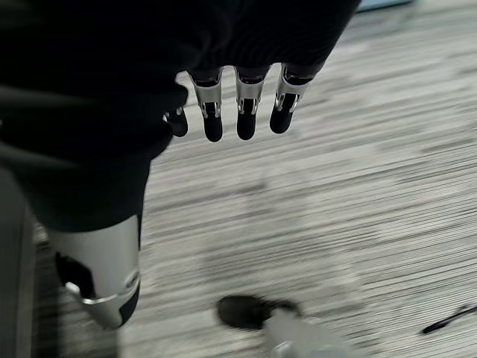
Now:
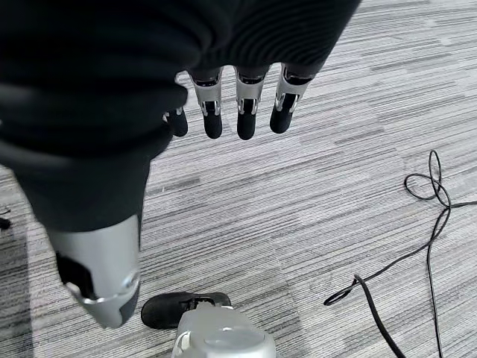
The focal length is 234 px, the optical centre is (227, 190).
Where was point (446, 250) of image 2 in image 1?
out of view
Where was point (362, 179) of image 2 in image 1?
[456, 192]
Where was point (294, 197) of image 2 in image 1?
[371, 208]
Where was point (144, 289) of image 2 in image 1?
[215, 289]
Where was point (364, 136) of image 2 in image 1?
[455, 144]
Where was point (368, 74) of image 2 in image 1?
[454, 77]
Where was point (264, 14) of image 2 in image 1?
on the gripper
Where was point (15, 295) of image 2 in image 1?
hidden
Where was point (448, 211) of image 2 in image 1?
out of view
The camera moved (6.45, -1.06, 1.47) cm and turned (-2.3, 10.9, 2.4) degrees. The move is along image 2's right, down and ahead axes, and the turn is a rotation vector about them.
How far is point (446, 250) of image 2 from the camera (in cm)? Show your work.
Same point in image 1: out of view, so can't triangulate
Depth by eye ≈ 61.3 cm
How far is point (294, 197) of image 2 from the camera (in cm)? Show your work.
Same point in image 1: (371, 208)
Lens distortion: small
Corrected for the turn = (371, 208) rotated by (2.3, -10.9, -2.4) degrees = (316, 193)
Parallax in x = 316 - 294 = 22 px
Pixels from centre = 316 - 227 = 89 px
Depth = (focal length * move right - pixels from centre * move ahead) / parallax = (234 * 6.45 - 89 * 1.47) / 22 = (1509.3 - 130.83) / 22 = 1378.47 / 22 = 62.7 cm
